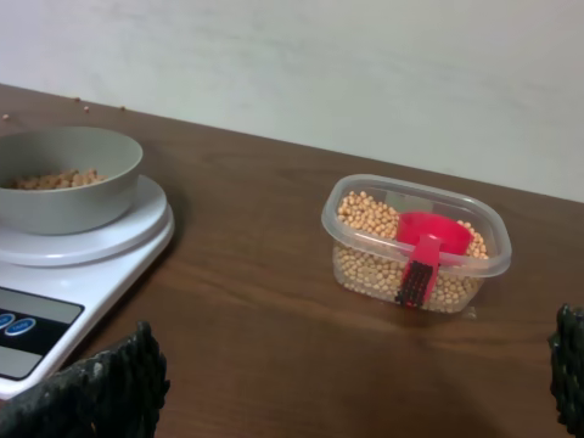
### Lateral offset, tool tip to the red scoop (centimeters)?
right: 6.0

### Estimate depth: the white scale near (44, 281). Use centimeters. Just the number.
27.9

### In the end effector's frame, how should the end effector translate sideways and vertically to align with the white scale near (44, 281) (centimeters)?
left: 21.8, down: 8.7

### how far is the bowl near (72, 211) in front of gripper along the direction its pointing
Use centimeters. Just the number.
18.5

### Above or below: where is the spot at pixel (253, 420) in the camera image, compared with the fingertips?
below

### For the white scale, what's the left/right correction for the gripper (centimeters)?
left: 21.8

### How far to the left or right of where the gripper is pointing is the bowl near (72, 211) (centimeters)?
left: 20.0

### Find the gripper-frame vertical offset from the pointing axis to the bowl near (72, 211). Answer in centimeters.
down: 4.2

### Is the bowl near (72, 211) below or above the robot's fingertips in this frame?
above

